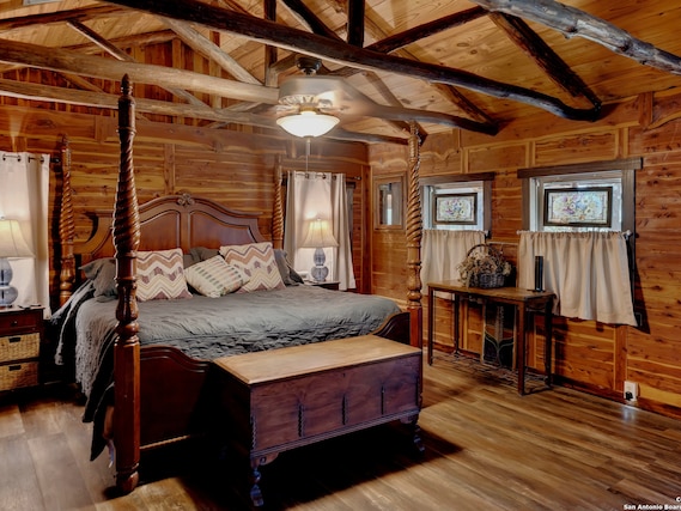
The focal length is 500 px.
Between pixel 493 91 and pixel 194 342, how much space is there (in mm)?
2654

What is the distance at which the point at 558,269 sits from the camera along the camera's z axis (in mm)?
4395

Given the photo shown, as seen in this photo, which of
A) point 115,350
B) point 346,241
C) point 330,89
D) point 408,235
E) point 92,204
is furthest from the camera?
point 346,241

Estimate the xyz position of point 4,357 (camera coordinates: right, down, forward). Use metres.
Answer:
(-2.60, 0.79, 3.90)

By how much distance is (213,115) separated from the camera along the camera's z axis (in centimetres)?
447

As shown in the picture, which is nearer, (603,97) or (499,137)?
(603,97)

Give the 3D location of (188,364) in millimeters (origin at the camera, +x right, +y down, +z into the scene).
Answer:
(-874, 627, 2894)

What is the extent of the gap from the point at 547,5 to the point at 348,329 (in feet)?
7.52

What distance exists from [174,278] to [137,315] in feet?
5.16

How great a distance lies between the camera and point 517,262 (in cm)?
481

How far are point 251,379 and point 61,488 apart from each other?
3.88 feet

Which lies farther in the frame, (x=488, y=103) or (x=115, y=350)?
(x=488, y=103)

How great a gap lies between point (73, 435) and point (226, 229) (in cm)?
247

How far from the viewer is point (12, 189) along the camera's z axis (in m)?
4.23

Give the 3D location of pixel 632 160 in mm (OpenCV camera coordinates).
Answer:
(2279, -738, 3902)

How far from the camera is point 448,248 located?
5438 mm

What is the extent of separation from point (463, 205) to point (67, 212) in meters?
3.84

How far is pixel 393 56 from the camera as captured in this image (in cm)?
303

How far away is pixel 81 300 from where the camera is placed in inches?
158

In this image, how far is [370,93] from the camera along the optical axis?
5244 millimetres

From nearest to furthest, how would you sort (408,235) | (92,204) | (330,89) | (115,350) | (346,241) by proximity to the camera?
(115,350), (330,89), (408,235), (92,204), (346,241)

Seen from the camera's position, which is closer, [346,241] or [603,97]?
[603,97]

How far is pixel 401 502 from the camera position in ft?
8.34
